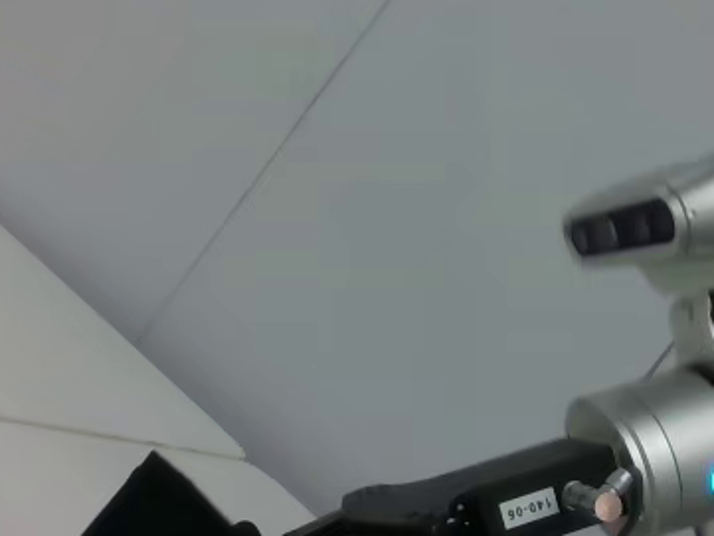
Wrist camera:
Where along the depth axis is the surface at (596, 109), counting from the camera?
101.3 centimeters or so.
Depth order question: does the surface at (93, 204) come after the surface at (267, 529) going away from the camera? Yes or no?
Yes
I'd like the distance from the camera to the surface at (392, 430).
Close to 102.1 centimeters.
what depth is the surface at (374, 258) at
The camera is 105.5 centimeters from the surface at (374, 258).
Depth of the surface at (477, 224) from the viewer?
Approximately 103.1 centimeters.
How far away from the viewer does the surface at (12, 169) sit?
Maybe 117.8 centimeters.
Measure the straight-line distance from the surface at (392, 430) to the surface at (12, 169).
My estimate is 46.5 centimeters.
